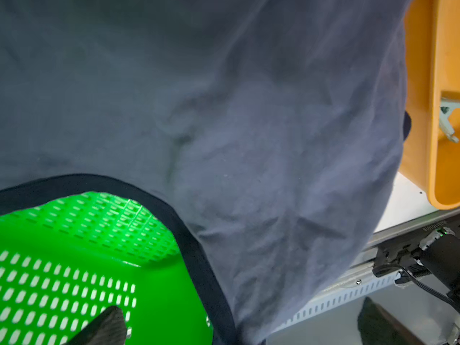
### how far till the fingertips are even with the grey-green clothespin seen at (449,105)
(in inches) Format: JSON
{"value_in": 7.6}

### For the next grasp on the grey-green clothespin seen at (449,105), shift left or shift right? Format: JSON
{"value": "right"}

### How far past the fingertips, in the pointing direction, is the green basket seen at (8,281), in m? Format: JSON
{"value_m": 0.062}

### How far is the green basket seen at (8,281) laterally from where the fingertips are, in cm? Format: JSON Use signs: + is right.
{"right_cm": -16.8}

